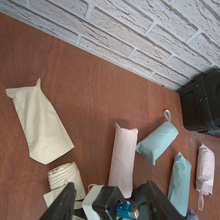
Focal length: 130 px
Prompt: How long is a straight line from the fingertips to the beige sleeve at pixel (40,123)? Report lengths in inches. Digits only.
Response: 9.0

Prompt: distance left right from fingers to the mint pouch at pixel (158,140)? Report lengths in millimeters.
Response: 145 right

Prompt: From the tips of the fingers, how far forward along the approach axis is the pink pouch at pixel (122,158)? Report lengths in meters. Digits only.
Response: 0.181

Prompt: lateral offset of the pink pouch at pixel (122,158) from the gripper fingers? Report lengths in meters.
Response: 0.028 right

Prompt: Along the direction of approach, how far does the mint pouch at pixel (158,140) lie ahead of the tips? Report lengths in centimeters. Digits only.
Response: 24.8

